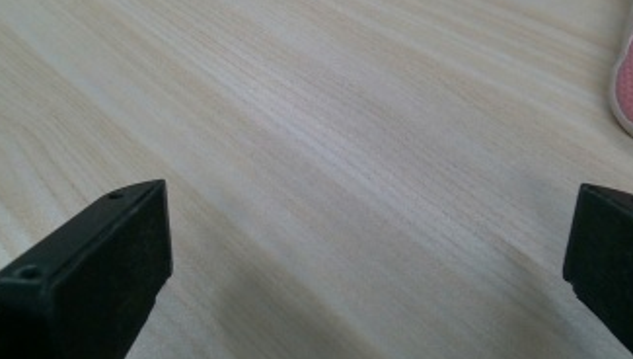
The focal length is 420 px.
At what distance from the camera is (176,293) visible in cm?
11.3

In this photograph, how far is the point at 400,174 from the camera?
12.2 cm

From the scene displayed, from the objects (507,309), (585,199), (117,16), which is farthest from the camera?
(117,16)

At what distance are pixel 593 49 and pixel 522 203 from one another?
0.063m

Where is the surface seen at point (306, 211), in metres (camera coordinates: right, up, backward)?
(-0.003, -0.009, -0.119)

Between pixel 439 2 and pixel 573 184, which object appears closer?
pixel 573 184

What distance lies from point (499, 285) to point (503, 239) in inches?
0.49

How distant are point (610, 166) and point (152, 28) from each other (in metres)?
0.157

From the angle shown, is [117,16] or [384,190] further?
[117,16]

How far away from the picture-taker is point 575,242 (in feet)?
0.276

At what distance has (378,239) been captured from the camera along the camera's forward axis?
114mm

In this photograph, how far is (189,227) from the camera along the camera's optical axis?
12.0cm

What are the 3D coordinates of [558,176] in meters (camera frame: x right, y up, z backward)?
(0.068, 0.001, -0.117)

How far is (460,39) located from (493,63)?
0.55 inches

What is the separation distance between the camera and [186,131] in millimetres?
134

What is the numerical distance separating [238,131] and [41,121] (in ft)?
0.222

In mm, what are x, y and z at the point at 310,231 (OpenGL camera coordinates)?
(-2, -14, -117)

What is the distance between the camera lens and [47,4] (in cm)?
16.4

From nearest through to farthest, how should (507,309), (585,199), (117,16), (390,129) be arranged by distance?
1. (585,199)
2. (507,309)
3. (390,129)
4. (117,16)

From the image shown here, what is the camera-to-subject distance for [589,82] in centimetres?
12.9

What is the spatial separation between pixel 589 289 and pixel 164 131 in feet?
0.394

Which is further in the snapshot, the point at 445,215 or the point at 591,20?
the point at 591,20

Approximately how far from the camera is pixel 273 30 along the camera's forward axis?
149mm
